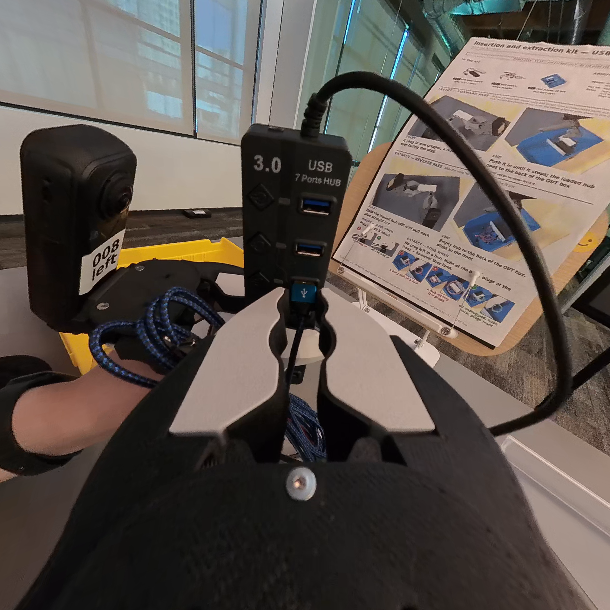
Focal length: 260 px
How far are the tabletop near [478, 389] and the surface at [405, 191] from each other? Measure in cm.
39.3

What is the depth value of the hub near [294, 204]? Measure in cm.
11.5

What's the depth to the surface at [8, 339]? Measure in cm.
35.5

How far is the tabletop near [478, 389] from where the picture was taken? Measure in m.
0.489

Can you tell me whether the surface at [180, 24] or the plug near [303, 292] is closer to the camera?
plug near [303, 292]

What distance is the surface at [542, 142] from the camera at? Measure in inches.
13.2

